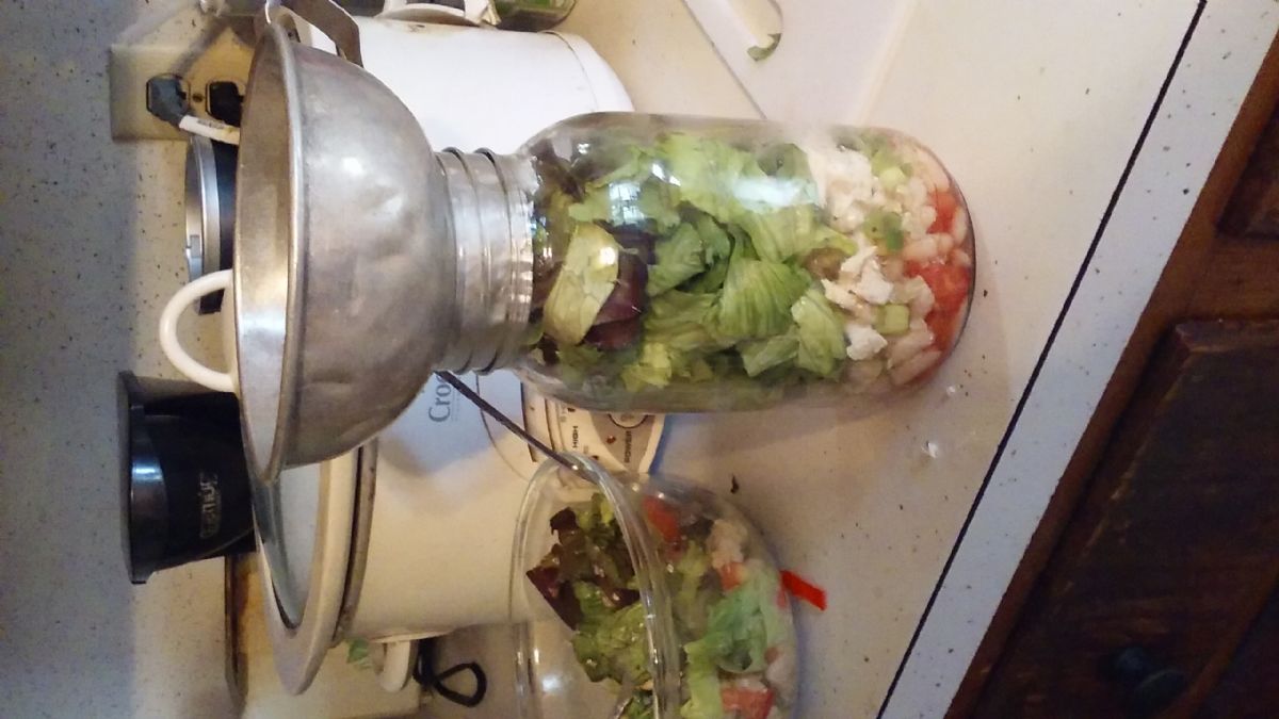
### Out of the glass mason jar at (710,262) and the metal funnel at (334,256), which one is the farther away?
the glass mason jar

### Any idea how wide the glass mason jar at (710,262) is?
121 millimetres

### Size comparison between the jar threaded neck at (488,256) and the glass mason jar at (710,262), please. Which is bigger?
the glass mason jar

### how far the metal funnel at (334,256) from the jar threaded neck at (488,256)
68 millimetres

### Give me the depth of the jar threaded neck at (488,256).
531 millimetres

